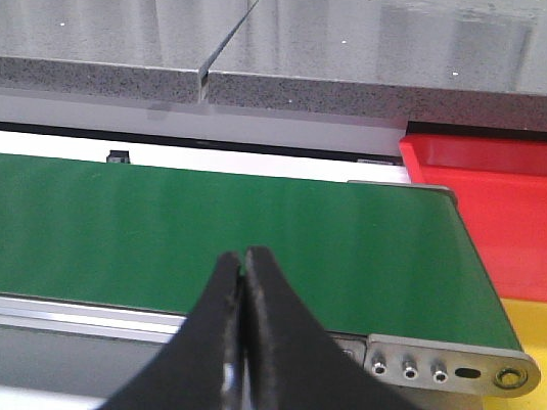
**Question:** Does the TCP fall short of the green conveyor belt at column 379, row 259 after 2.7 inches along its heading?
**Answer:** Yes.

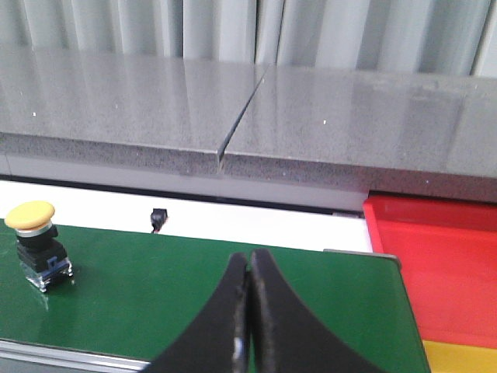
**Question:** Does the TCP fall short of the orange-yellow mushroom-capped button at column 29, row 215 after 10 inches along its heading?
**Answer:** No.

